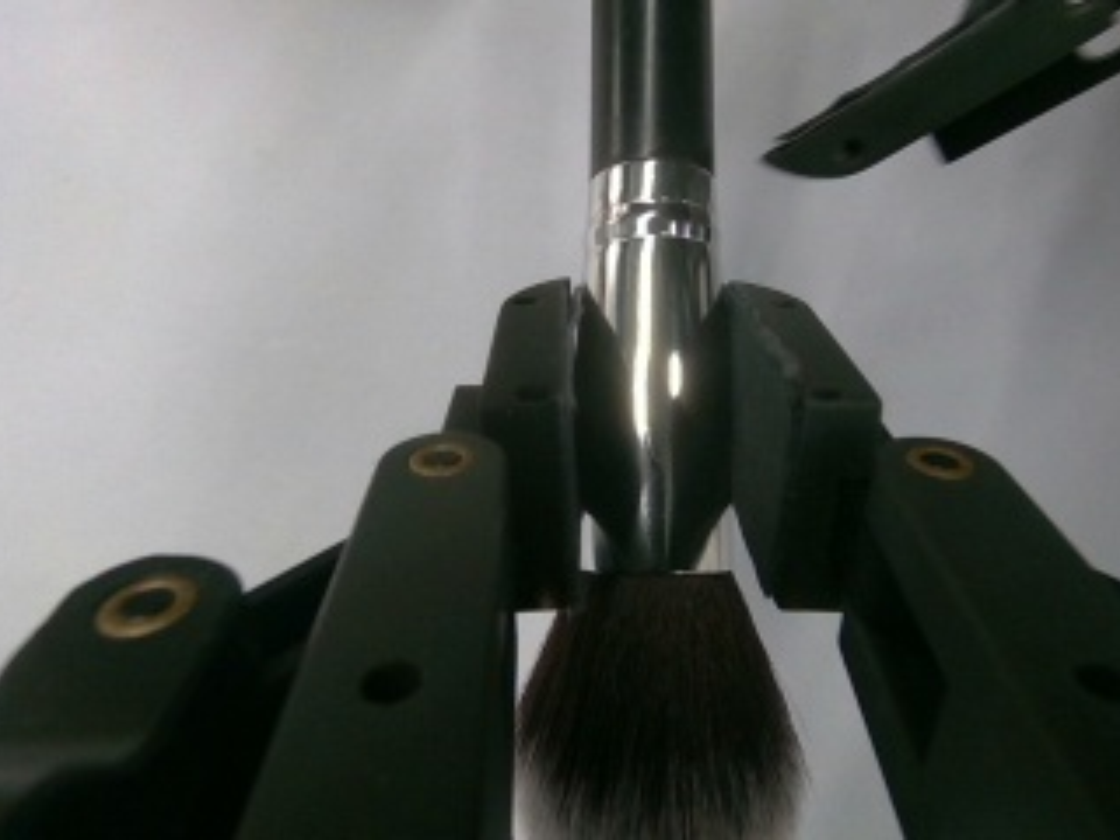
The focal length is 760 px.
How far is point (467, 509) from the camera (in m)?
0.07
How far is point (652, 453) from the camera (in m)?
0.08
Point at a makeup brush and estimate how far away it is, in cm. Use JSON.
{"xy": [659, 750], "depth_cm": 7.2}
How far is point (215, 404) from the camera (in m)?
0.18
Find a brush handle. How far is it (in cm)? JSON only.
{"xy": [652, 43], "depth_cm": 9.1}
